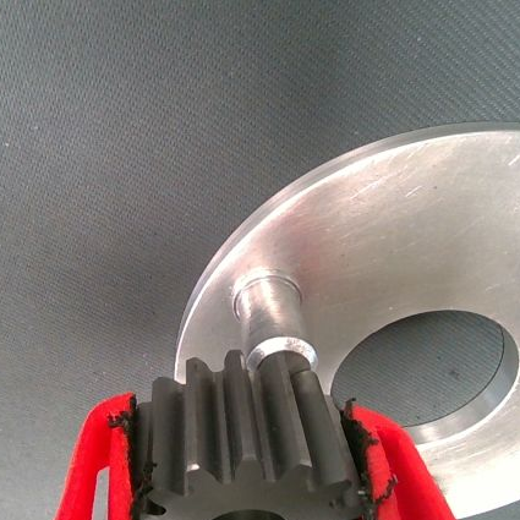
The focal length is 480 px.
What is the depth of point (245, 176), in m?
0.108
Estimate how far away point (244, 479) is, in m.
0.073
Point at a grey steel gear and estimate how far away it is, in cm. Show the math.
Location: (244, 455)
Edge pixels: (149, 480), (351, 458)
Size in pixels = √((351 - 149)² + (480 - 458)²) = 203 px
True size ≈ 3.3 cm
Depth = focal length × true size / size in pixels = 480 × 3.3 / 203 = 7.8 cm
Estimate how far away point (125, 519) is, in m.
0.069
